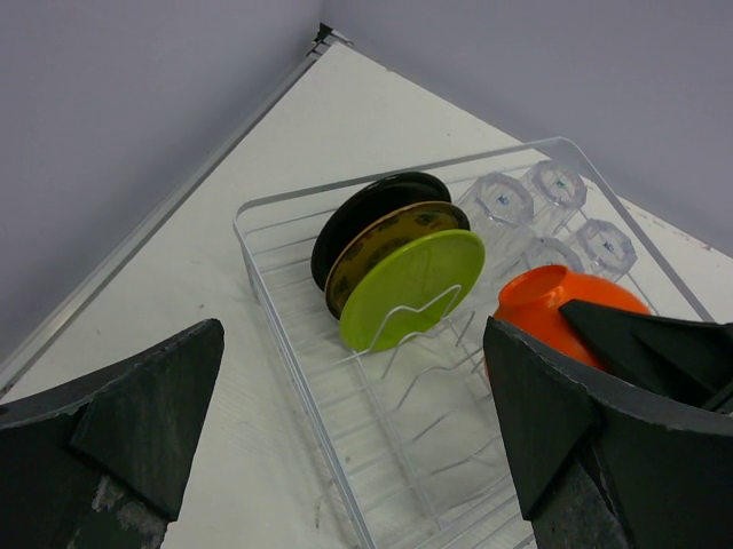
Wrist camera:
The sideways correction needed to align the end effector with the lime-green plate at pixel (441, 260) is 66 mm right.
Laterally, the black plate at pixel (395, 191) lies away from the gripper tips by 28 mm right.
The orange bowl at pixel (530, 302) sits 276 mm from the camera.
To reach the orange bowl, the hand has to go right.
